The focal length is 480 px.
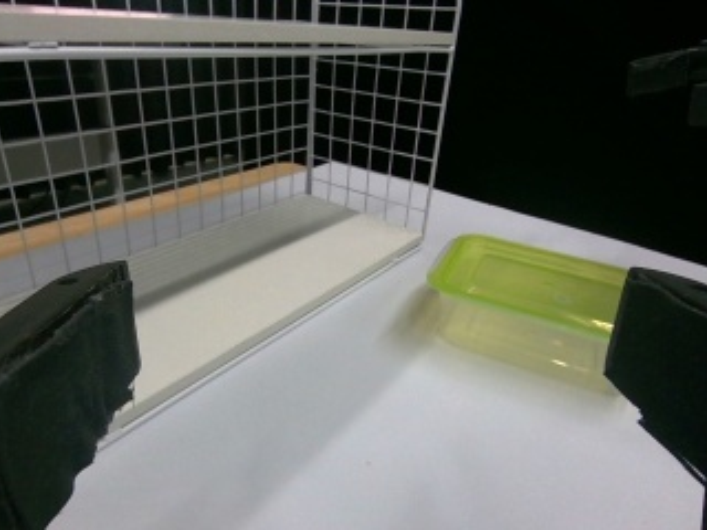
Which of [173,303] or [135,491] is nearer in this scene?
[135,491]

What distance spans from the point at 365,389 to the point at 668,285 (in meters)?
0.24

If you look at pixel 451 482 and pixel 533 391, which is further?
pixel 533 391

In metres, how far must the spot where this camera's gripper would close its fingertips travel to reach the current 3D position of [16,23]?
0.15

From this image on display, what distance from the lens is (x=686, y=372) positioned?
0.08 meters

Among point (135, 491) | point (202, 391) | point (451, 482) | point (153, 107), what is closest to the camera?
point (135, 491)

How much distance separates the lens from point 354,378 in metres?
0.31

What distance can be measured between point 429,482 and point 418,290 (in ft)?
0.64

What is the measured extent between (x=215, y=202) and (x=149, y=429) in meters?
0.32

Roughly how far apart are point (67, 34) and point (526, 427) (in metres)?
0.30

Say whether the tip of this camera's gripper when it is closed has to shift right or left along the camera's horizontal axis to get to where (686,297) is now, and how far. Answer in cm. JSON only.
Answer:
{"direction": "right", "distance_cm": 4.9}

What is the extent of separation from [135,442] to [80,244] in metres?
0.24

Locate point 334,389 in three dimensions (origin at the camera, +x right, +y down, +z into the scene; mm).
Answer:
(-12, 78, 301)

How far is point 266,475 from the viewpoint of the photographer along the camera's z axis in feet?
0.79

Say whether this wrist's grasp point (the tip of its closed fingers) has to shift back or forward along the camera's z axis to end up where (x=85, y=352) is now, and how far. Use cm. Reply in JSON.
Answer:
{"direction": "back", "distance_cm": 4.4}

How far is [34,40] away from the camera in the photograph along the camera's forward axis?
16.0cm

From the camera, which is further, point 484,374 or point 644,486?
point 484,374

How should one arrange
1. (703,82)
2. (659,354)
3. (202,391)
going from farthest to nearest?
(703,82) → (202,391) → (659,354)

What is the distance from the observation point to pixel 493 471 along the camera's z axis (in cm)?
25.7

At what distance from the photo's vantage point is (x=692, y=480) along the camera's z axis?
0.871 ft

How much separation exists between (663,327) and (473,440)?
21.5 cm

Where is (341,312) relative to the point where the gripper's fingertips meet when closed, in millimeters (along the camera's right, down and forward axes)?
(-13, 30, 264)

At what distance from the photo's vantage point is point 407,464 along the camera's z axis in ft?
0.84

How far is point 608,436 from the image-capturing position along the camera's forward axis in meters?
0.29

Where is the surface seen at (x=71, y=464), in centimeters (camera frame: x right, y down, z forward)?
(-4.1, 2.9, 6.6)

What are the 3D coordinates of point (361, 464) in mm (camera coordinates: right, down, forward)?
(4, 105, 253)

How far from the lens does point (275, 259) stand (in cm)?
41.2
